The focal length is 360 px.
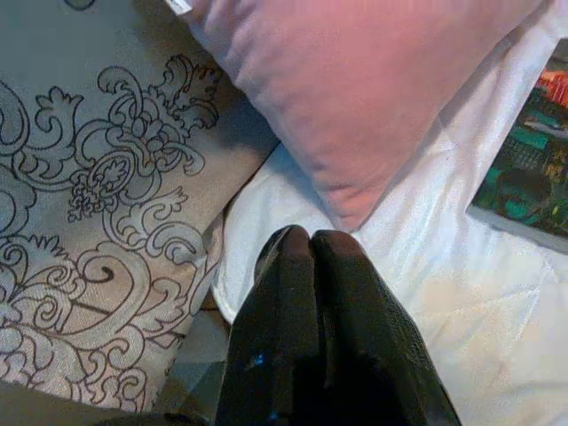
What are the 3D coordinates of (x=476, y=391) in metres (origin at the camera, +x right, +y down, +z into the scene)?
(0.103, 0.096, 0.194)

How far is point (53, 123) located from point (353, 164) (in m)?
0.197

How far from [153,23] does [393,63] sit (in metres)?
0.167

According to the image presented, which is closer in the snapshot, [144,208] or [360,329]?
[360,329]

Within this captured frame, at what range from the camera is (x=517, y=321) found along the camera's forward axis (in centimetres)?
19.6

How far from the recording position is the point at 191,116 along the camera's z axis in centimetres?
29.2

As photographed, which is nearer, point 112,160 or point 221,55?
point 221,55

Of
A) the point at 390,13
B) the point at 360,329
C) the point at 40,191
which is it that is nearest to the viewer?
the point at 360,329

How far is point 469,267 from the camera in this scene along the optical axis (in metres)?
0.216

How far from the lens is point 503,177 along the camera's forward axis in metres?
0.235

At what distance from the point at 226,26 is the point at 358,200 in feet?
0.443

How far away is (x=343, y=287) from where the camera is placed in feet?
0.226

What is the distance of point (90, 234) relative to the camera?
262 mm

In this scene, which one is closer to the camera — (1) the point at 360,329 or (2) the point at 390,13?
(1) the point at 360,329

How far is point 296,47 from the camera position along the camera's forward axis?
0.191 metres

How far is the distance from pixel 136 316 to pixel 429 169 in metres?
0.231

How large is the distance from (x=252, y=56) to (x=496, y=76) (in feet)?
0.693

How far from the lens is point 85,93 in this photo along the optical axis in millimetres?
243

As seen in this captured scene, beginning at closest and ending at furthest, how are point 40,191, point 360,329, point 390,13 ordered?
point 360,329, point 390,13, point 40,191

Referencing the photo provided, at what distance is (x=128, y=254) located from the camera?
0.869ft

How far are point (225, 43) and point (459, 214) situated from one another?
177 mm

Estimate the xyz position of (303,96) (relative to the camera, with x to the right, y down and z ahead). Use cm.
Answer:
(1.1, -6.5, 20.2)

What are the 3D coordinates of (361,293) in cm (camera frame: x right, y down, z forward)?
(1.5, 1.5, 6.8)
